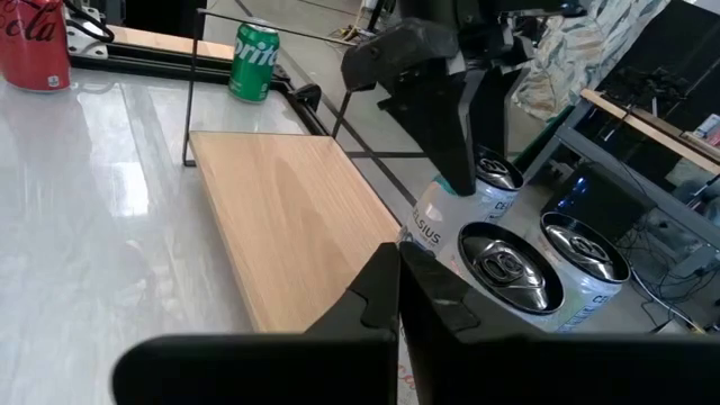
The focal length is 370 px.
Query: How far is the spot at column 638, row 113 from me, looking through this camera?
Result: about 233.9cm
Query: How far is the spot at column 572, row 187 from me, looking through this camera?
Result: about 244.1cm
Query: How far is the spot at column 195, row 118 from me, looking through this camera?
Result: about 52.9cm
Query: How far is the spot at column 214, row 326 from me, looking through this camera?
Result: about 30.5cm
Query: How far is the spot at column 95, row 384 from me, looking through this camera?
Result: about 24.6cm
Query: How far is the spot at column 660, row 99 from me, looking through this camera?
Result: about 259.2cm
